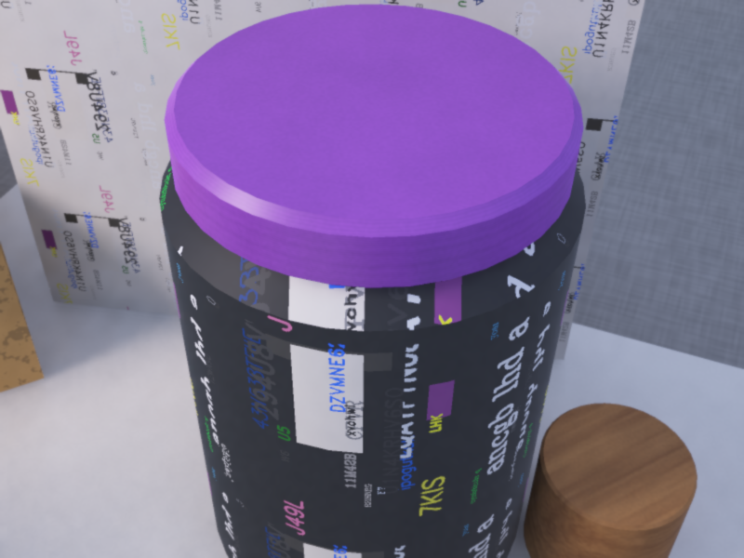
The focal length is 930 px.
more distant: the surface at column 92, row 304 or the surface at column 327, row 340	surface at column 92, row 304
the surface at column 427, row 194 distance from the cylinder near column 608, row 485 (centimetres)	11
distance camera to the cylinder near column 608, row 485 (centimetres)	23
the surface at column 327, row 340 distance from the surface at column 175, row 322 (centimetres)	17
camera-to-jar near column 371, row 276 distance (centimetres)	16
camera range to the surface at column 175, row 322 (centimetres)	32
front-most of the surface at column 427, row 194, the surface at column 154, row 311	surface at column 427, row 194
